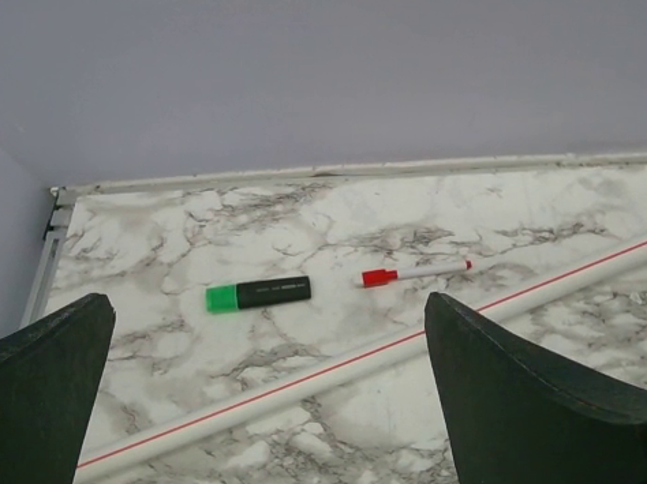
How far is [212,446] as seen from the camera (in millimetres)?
475

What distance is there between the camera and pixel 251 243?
0.571 m

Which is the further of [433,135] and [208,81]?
[433,135]

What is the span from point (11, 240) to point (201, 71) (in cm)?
31.3

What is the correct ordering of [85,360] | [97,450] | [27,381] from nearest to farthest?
[27,381] → [85,360] → [97,450]

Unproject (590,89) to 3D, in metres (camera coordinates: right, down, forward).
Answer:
(0.245, -0.141, 0.502)

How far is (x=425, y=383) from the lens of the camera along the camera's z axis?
1.574 feet

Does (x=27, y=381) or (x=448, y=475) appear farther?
(x=448, y=475)

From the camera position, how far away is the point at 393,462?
45.2 cm

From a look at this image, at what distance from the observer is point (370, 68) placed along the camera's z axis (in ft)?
1.595

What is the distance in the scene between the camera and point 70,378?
0.389 ft

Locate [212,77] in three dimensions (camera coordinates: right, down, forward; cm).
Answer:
(-10.5, -15.6, 49.7)

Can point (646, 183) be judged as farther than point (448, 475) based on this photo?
Yes

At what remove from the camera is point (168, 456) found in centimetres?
47.6

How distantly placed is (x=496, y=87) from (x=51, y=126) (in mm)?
457

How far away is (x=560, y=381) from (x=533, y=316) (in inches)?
17.30

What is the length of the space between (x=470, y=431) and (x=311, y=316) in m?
0.411

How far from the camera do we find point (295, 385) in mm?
491

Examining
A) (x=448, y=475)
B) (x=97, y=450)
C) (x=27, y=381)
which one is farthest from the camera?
(x=97, y=450)

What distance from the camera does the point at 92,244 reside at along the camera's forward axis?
1.961ft

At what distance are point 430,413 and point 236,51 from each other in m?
0.360

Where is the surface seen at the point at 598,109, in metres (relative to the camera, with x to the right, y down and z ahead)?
(0.263, -0.127, 0.524)

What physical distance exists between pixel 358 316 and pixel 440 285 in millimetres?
84
